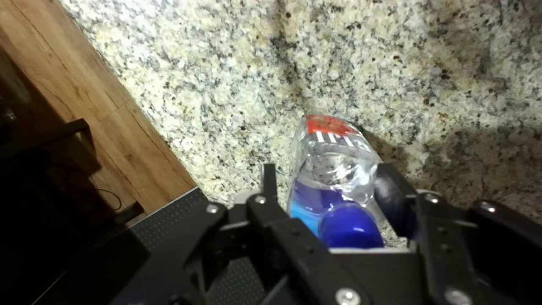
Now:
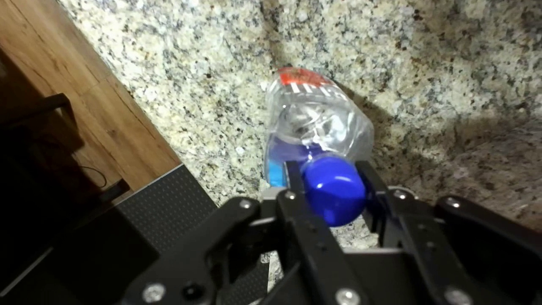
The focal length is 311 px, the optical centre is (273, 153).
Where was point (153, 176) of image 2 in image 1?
[167, 199]
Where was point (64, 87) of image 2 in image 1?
[84, 112]
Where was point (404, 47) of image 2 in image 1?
[431, 103]
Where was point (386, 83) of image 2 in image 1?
[414, 136]
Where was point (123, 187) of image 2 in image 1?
[137, 210]
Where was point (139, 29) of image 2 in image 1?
[179, 85]
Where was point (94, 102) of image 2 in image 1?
[112, 127]
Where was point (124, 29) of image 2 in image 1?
[165, 86]
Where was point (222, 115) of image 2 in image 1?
[255, 164]
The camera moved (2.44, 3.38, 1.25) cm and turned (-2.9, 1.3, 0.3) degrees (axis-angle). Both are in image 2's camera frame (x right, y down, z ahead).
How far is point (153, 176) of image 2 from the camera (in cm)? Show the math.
Same point in image 1: (167, 199)
Lens distortion: small
With the camera's turn undone = (167, 199) rotated by (2.9, -1.3, -0.3) degrees = (160, 184)
Parallax in y = 184 − 176 = 8 px, too small to triangulate
Depth ≈ 131.6 cm
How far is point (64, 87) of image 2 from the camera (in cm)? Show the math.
Same point in image 1: (84, 112)
Lens distortion: small
With the camera's turn undone = (84, 112) rotated by (2.9, -1.3, -0.3) degrees = (72, 96)
Parallax in y = 96 − 87 = 9 px, too small to triangulate
Depth ≈ 119.6 cm
